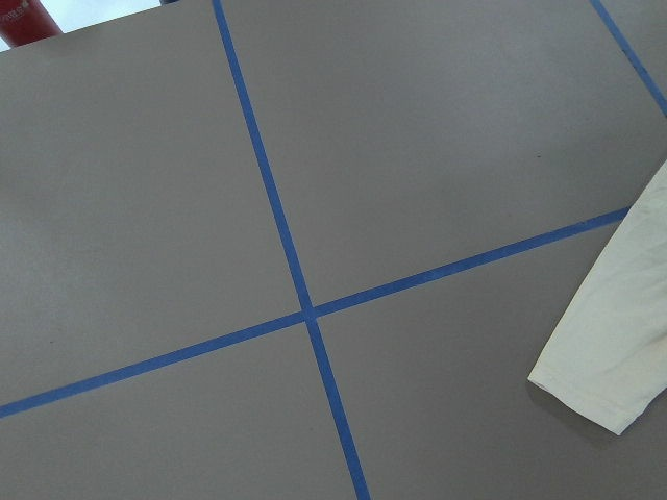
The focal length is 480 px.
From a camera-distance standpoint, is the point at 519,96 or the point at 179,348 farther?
the point at 519,96

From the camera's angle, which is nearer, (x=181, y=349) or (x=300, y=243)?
(x=181, y=349)

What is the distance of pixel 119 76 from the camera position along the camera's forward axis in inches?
20.78

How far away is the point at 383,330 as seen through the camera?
0.42m

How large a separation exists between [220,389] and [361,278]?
0.510 ft

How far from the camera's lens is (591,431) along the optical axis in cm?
39.0

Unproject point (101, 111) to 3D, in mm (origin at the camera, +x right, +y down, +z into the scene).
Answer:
(-247, -150, 514)

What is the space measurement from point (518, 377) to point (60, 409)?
0.39m

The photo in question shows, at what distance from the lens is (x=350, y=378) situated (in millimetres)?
413

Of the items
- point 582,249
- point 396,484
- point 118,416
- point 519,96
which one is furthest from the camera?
point 519,96

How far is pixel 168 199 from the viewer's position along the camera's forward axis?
0.48 meters

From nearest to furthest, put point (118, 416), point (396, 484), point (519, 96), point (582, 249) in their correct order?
point (396, 484) < point (118, 416) < point (582, 249) < point (519, 96)

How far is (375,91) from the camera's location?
50.7 cm

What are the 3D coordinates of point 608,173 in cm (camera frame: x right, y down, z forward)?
(26.3, -7.6, 46.4)

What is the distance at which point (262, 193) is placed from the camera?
0.47 meters

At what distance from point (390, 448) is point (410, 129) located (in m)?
0.30

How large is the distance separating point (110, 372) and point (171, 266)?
0.11 m

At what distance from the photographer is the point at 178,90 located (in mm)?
519

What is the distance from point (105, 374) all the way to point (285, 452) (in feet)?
0.56

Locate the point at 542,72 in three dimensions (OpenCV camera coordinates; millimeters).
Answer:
(217, -189, 505)

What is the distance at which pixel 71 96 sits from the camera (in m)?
0.52

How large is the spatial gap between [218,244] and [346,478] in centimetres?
23.4

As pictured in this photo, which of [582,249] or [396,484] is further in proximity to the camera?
[582,249]
